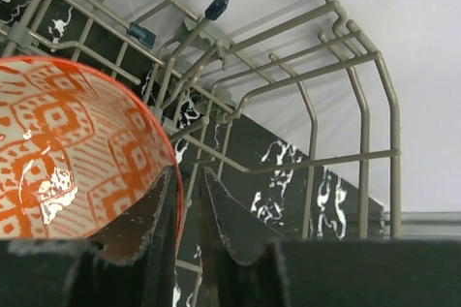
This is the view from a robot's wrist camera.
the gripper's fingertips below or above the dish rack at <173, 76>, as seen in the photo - below
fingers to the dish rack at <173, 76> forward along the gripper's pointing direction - 14 cm
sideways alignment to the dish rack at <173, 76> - left: 1 cm
